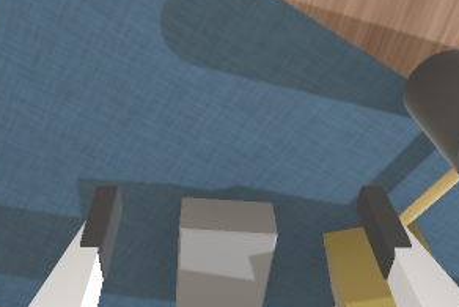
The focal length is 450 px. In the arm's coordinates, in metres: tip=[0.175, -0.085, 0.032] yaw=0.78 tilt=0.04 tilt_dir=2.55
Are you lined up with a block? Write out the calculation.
Block: pixel (222, 268)
Going straight down, the gripper lands at: (231, 96)
Gap right in the picture: about -0.004 m
Gap up in the picture: about -0.086 m
Picture right, in the arm's axes = (cos(yaw), sin(yaw)) = (cos(0.78), sin(0.78)) = (0.711, 0.703)
Picture up, in the arm's axes = (-sin(yaw), cos(yaw)) = (-0.703, 0.711)
Move = gap right * picture right + gap up * picture up = -0.004 * (0.711, 0.703) + (-0.086) * (-0.703, 0.711) = (0.058, -0.064) m
Target = tip + move = (0.175, -0.085) + (0.058, -0.064) = (0.233, -0.149) m
Distance to move = sqrt(0.058^2 + (-0.064)^2) = 0.086 m
Lined up (within 0.02 m)? 0.086 >= 0.02, so no
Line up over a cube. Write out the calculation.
Cube: pixel (365, 296)
Going straight down, the gripper lands at: (231, 96)
Gap right in the picture: about 0.065 m
Gap up in the picture: about -0.084 m
Picture right, in the arm's axes = (cos(yaw), sin(yaw)) = (cos(0.78), sin(0.78)) = (0.711, 0.703)
Picture up, in the arm's axes = (-sin(yaw), cos(yaw)) = (-0.703, 0.711)
Move = gap right * picture right + gap up * picture up = 0.065 * (0.711, 0.703) + (-0.084) * (-0.703, 0.711) = (0.105, -0.014) m
Target = tip + move = (0.175, -0.085) + (0.105, -0.014) = (0.280, -0.099) m
Distance to move = sqrt(0.105^2 + (-0.014)^2) = 0.106 m
Lined up before moving (within 0.02 m)? 0.106 >= 0.02, so no
